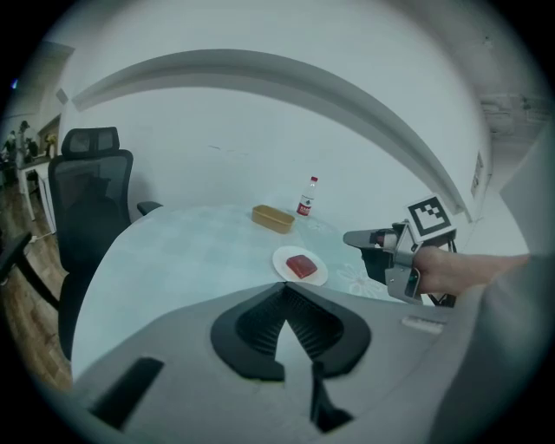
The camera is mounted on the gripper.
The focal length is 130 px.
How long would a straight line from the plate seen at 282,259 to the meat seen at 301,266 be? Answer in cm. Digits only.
5.6
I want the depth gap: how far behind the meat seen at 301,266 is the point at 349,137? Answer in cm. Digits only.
34.6
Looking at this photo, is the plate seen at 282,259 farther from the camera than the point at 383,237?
yes
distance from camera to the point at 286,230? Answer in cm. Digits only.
48.9
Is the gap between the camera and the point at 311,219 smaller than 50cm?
no
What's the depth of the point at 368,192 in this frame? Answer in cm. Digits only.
79.0
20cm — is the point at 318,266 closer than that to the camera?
no
